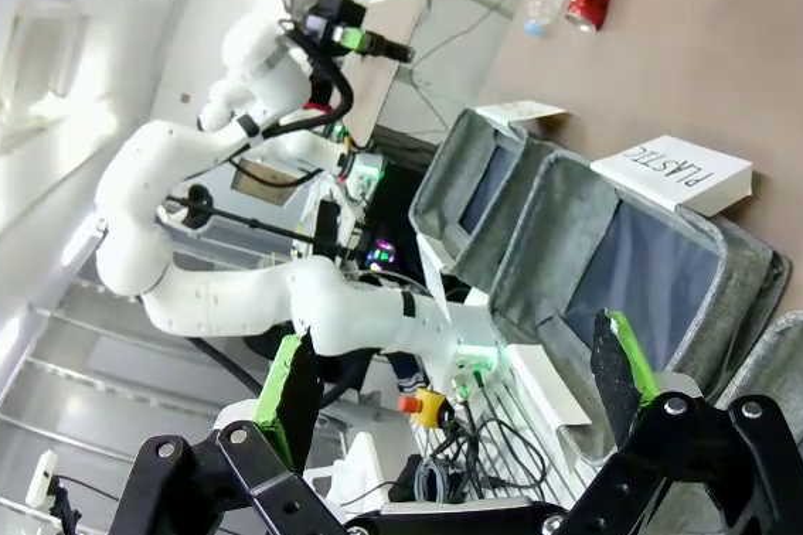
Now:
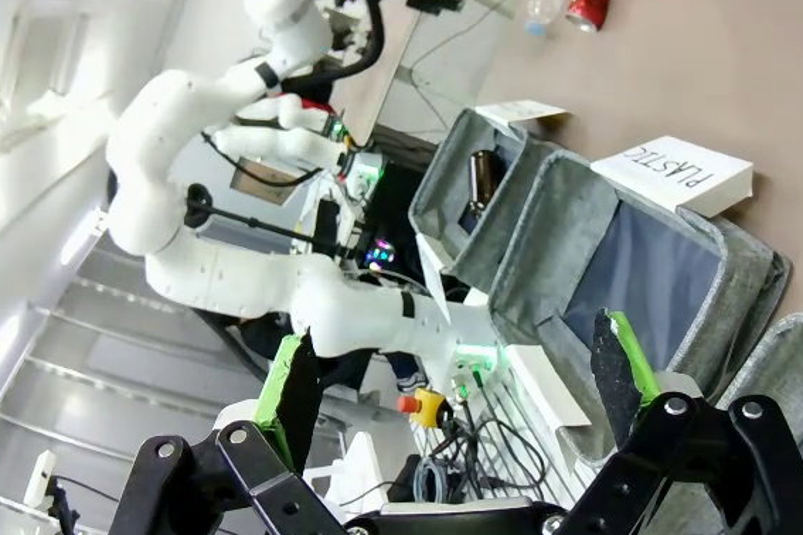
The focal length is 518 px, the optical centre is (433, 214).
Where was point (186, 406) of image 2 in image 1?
[186, 407]
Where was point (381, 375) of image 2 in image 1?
[382, 376]
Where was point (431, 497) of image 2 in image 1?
[432, 497]
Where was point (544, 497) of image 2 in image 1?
[545, 497]
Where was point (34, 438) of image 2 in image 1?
[36, 438]
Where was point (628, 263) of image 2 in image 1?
[628, 263]
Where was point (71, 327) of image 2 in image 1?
[72, 328]
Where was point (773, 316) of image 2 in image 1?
[773, 314]
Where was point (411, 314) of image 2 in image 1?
[412, 314]
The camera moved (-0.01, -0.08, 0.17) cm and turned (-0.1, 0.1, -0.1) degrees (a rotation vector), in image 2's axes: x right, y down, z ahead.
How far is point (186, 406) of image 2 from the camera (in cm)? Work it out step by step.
In image 1: (186, 407)
Lens distortion: too large to triangulate
Depth by eye ≈ 366.2 cm
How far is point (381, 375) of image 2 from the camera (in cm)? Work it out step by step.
In image 1: (382, 376)
Lens distortion: small
With the camera's turn undone = (382, 376) rotated by (0.1, -0.1, 0.1) degrees = (381, 375)
Parallax in x = 381 - 381 = 0 px, too small to triangulate
Depth by eye ≈ 274.3 cm
